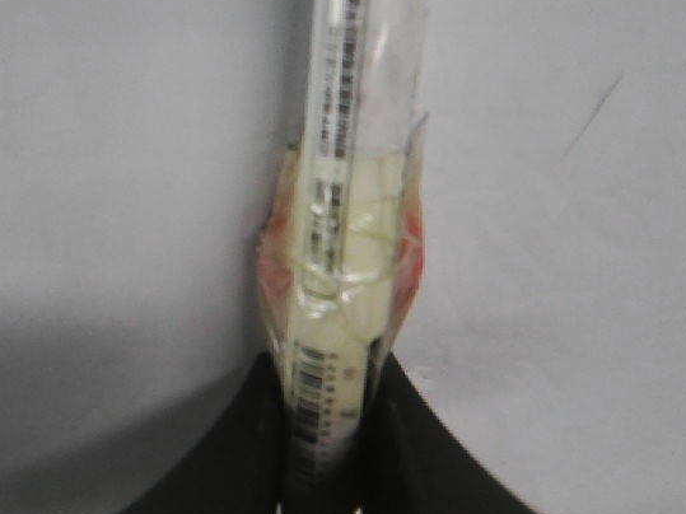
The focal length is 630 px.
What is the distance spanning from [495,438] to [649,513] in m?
0.065

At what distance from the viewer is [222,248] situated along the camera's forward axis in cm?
11.4

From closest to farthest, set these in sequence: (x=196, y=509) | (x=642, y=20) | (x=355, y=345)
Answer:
(x=196, y=509) → (x=355, y=345) → (x=642, y=20)

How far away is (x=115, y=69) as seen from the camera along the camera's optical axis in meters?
0.096

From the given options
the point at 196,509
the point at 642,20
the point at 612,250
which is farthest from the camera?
the point at 612,250

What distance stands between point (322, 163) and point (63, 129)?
45 mm

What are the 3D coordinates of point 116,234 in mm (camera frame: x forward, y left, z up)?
(109, 39, 4)

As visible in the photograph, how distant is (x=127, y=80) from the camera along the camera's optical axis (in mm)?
97

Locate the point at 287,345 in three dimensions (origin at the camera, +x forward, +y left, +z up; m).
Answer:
(0.095, 0.008, -0.013)

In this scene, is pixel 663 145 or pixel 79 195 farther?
pixel 663 145

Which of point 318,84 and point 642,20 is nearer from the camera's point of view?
point 318,84

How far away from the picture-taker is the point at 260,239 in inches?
4.48

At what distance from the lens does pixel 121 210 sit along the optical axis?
107mm

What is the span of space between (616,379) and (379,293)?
9.5cm

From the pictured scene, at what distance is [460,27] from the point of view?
0.349ft

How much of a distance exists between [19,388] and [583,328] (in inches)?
4.68

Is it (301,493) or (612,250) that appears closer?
(301,493)

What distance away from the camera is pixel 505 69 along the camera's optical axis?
11.2 cm

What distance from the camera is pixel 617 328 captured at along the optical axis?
0.491 ft

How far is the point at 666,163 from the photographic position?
5.12 inches

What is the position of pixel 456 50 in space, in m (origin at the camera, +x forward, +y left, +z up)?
(0.108, -0.020, 0.036)

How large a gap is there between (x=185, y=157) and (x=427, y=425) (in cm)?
5.8

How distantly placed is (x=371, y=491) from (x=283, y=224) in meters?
0.044
